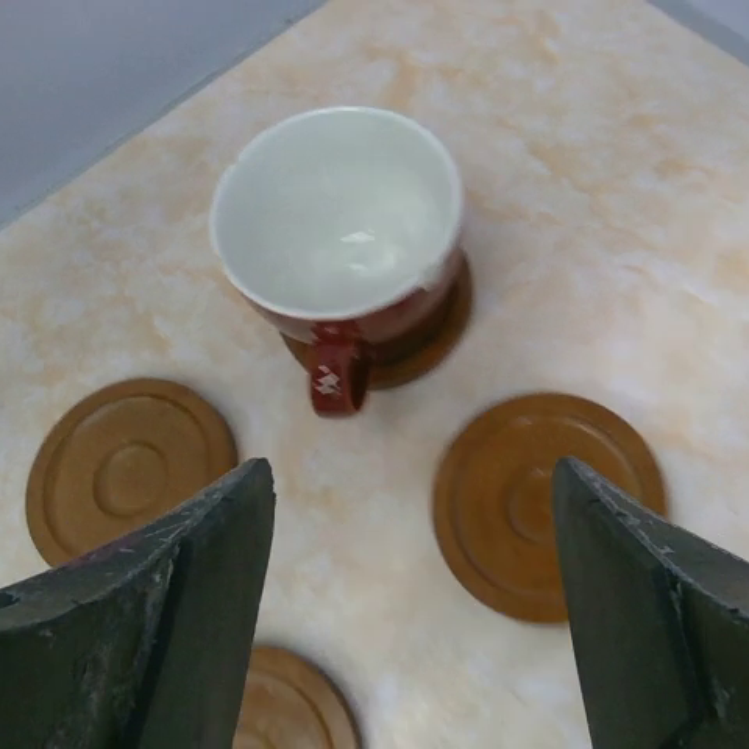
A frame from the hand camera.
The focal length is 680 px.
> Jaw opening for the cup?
Around 104 mm across.
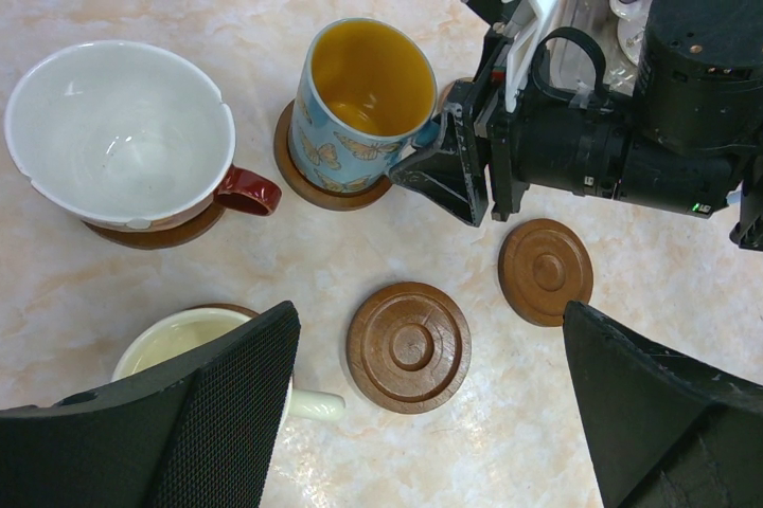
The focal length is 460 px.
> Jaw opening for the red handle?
Around 36 mm across.
